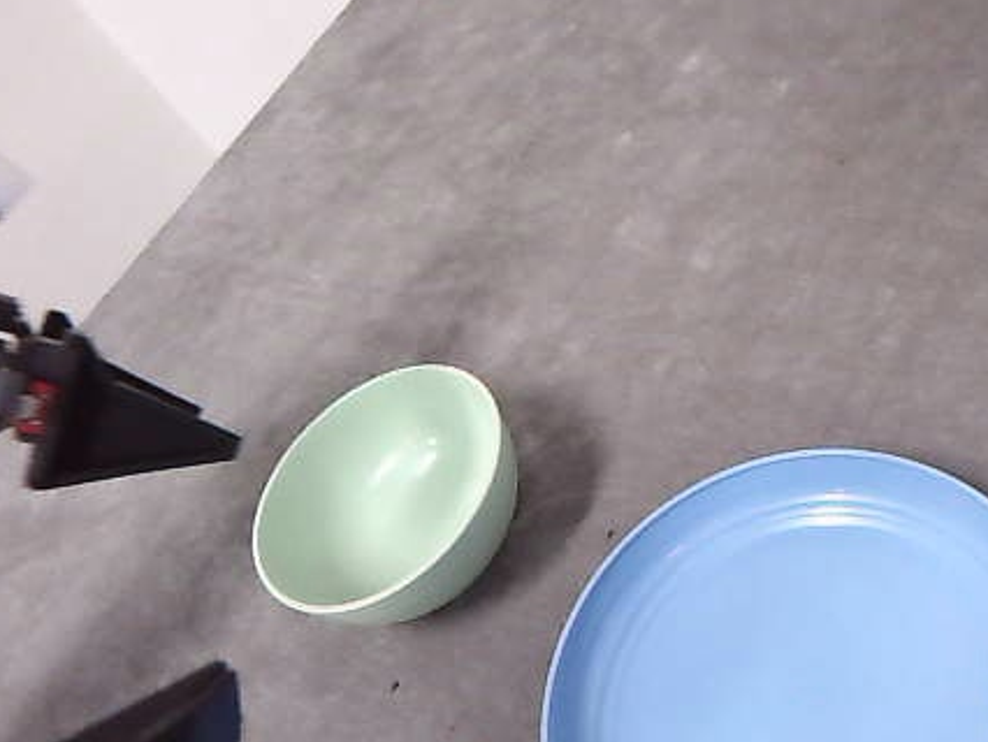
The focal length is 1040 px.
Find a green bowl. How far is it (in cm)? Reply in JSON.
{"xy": [388, 502], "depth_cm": 55.7}
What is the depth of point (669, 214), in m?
0.601
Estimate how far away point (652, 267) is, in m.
0.581
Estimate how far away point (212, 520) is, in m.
0.618
